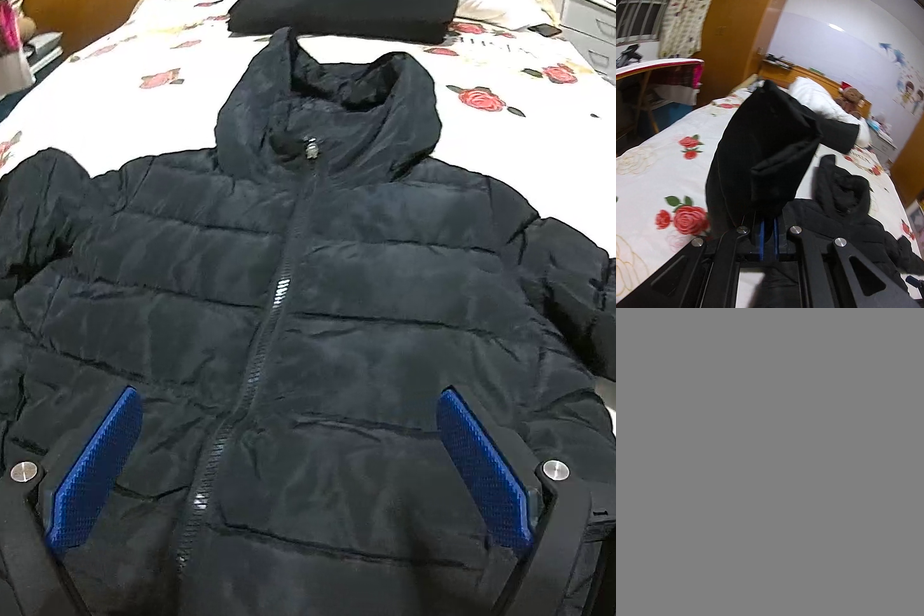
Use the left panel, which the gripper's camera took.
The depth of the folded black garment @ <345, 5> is 66 centimetres.
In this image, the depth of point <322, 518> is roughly 16 centimetres.
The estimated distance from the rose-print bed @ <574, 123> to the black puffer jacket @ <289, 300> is 61 centimetres.
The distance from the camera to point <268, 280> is 28 centimetres.
